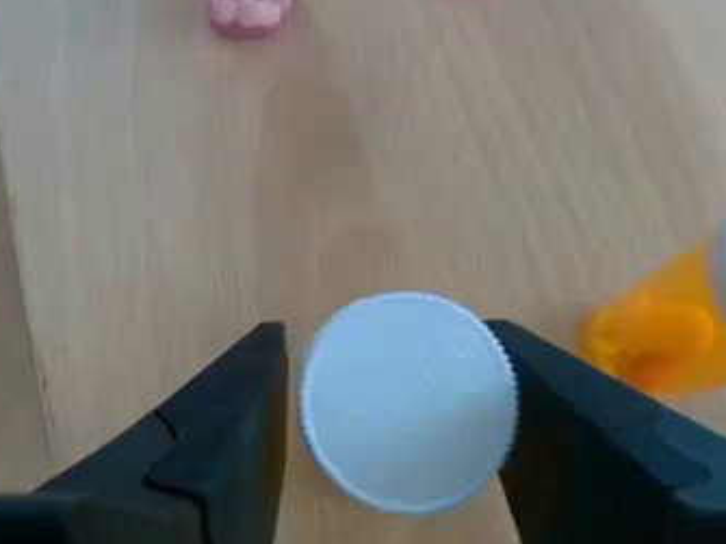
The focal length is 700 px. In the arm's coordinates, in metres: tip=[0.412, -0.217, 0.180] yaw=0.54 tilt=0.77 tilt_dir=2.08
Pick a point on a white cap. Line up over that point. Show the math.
White cap: pixel (410, 404)
Where the gripper would land: (397, 347)
Error right in the image ≈ -0.001 m
Error up in the image ≈ -0.012 m
Image right, in the arm's axes = (cos(yaw), sin(yaw)) = (cos(0.54), sin(0.54)) = (0.858, 0.514)
Image up, in the arm's axes = (-sin(yaw), cos(yaw)) = (-0.514, 0.858)
Move = error right * image right + error up * image up = -0.001 * (0.858, 0.514) + (-0.012) * (-0.514, 0.858) = (0.005, -0.011) m
Goal = tip + move = (0.412, -0.217) + (0.005, -0.011) = (0.417, -0.228) m
Distance to move = sqrt(0.005^2 + (-0.011)^2) = 0.012 m
Already lined up (within 0.02 m)? 0.012 < 0.02, so yes
